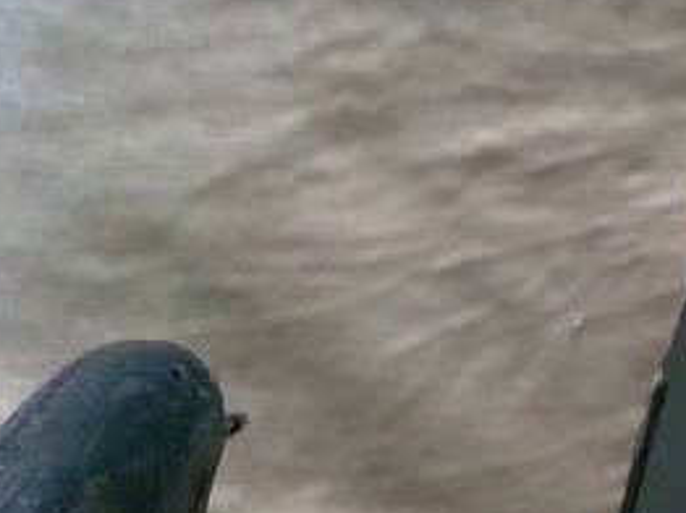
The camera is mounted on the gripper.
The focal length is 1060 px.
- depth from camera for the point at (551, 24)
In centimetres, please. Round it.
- 39 centimetres
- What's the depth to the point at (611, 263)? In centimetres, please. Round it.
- 44 centimetres
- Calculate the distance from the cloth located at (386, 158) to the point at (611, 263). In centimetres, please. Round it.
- 13 centimetres
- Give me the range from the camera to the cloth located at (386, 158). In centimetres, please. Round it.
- 36 centimetres
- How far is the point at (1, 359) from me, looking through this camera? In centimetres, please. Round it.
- 33 centimetres
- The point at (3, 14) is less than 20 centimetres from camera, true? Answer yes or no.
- No
